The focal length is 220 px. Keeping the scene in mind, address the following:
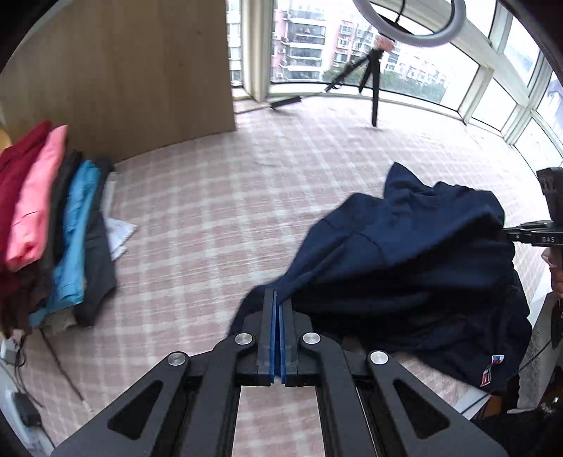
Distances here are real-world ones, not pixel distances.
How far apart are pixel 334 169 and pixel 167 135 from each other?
336mm

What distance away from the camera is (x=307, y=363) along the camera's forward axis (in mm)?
65

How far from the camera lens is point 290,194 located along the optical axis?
11.77 inches

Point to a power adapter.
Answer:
(21, 411)

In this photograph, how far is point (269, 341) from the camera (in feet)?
0.242

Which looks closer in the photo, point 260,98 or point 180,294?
point 180,294

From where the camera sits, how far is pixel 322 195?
30.1 centimetres

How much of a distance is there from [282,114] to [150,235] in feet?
1.155

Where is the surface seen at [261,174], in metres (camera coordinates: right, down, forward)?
(-0.027, -0.092, 0.316)

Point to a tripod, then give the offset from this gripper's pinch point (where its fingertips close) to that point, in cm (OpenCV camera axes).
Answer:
(374, 88), offset (21.9, -37.5, 24.6)

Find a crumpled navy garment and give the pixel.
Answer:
(404,253)

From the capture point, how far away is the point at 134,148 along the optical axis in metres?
0.359

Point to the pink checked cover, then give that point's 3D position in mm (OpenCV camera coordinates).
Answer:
(210,210), at (-92, -34, 280)

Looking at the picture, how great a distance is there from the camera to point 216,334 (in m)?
0.204

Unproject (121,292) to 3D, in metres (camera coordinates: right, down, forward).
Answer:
(-0.203, 0.073, 0.216)

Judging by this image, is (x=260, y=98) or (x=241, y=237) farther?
(x=260, y=98)

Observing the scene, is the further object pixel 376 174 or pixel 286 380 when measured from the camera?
pixel 376 174

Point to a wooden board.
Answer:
[123, 70]

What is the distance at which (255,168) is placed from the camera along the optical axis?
0.322 meters

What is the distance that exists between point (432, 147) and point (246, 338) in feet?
1.976

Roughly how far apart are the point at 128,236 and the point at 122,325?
0.415ft

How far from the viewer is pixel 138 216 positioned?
10.68 inches
